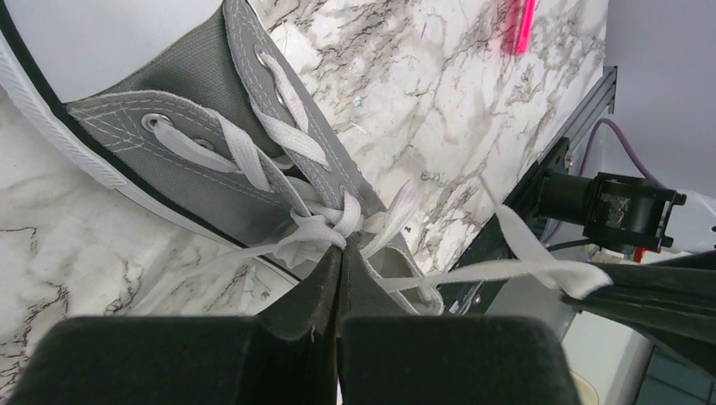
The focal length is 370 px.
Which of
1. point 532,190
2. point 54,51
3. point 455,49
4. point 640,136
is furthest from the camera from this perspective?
point 640,136

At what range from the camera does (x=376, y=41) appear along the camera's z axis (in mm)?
239

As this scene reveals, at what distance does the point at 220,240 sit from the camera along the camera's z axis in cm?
17.4

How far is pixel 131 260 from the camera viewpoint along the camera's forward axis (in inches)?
6.51

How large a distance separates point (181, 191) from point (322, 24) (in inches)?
4.96

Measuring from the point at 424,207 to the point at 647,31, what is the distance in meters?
0.532

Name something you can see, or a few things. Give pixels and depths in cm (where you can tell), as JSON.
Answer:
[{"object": "laces", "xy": [325, 228]}, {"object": "shoe", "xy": [169, 181], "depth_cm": 14.0}]

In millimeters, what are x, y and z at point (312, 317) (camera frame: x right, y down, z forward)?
(-10, 23, 77)

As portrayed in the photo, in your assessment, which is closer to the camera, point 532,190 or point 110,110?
point 110,110

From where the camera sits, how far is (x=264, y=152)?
0.146 m

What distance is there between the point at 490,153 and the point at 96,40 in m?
0.357

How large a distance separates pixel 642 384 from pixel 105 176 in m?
2.622

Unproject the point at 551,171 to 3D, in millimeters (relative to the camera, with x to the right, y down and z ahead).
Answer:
(259, -48, 495)

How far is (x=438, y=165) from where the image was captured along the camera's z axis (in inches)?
12.74

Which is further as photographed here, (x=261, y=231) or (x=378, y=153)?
(x=378, y=153)

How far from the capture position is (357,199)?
163mm

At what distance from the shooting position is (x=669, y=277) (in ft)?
0.328

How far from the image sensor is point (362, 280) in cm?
10.2
